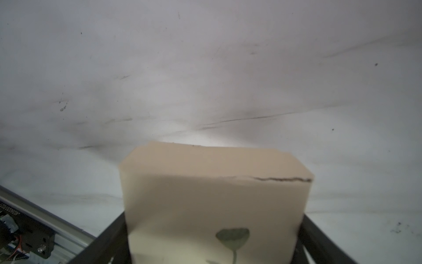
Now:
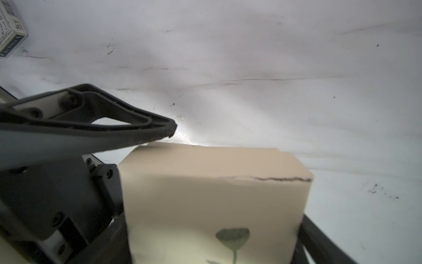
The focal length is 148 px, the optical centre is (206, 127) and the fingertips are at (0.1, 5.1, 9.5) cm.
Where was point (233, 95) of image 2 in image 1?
[213, 140]
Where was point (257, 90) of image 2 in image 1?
[241, 131]
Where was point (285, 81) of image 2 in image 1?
[271, 117]
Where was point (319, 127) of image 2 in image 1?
[319, 165]
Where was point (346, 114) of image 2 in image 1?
[350, 147]
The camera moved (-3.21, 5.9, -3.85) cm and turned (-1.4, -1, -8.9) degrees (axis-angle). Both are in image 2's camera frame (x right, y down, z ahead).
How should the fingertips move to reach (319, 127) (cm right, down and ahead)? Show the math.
Same point in image 1: (319, 165)
Lens distortion: small
Without the rotation = (319, 165) rotated by (1.4, 1, 8.9) degrees = (315, 179)
Parallax in y = 179 − 127 = 52 px
Pixels from centre = 179 − 127 = 52 px
Depth = (focal length × move down − pixels from centre × move ahead) / parallax = (148 × 5.9 − 52 × (-3.85)) / 52 = (873.2 − (-200.2)) / 52 = 1073.4 / 52 = 20.6 cm
Right of the camera = (x − centre x) × depth / focal length = (319 − 206) × 20.6 / 148 = 15.7 cm
Down from the camera = (y − centre y) × depth / focal length = (127 − 127) × 20.6 / 148 = 0.0 cm
Offset = (right, down, depth) − fingertips = (15.7, 0.0, 20.6) − (0.1, 5.1, 9.5) = (15.6, -5.1, 11.1) cm
Is that point where the fingertips would close? no
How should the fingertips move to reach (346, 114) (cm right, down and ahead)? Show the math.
Same point in image 1: (350, 147)
Lens distortion: small
Without the rotation = (350, 147) rotated by (1.4, 1, 8.9) degrees = (350, 166)
Parallax in y = 166 − 114 = 52 px
Pixels from centre = 166 − 127 = 39 px
Depth = (focal length × move down − pixels from centre × move ahead) / parallax = (148 × 5.9 − 39 × (-3.85)) / 52 = (873.2 − (-150.15)) / 52 = 1023.35 / 52 = 19.7 cm
Right of the camera ≈ 18.8 cm
Down from the camera ≈ -1.5 cm
Offset = (right, down, depth) − fingertips = (18.8, -1.5, 19.7) − (0.1, 5.1, 9.5) = (18.7, -6.6, 10.2) cm
Is that point where the fingertips would close? no
